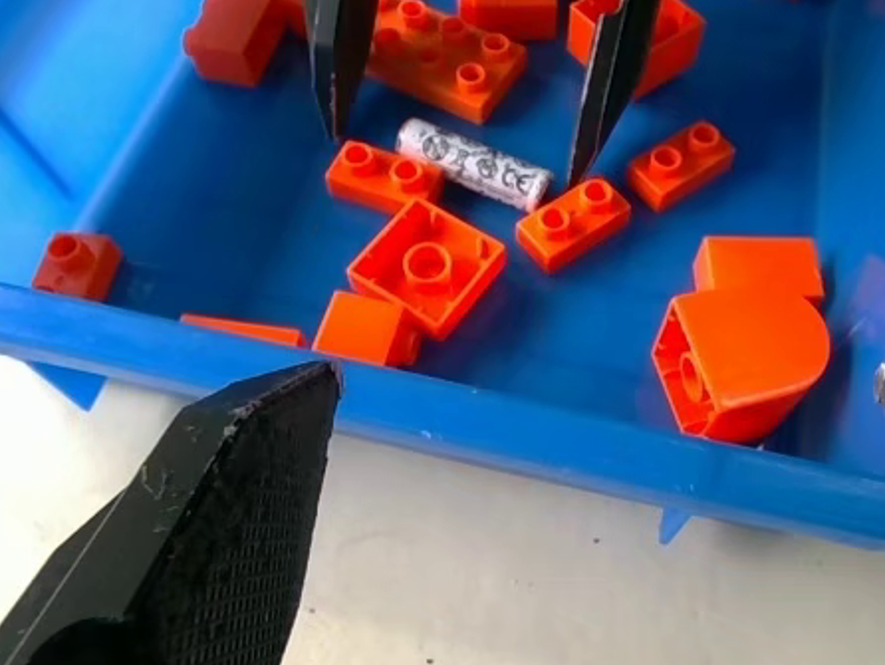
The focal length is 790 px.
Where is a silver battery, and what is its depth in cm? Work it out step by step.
Location: (471, 165)
Endpoints: (399, 135), (543, 193)
Size in the image = √((543 - 399)² + (193 - 135)²) = 155 px
Actual size ≈ 4.3 cm
Depth = focal length · actual size / size in the image = 790 · 4.3 / 155 = 21.9 cm
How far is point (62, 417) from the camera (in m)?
0.186
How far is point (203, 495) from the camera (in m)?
0.065
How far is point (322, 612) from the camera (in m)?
0.172
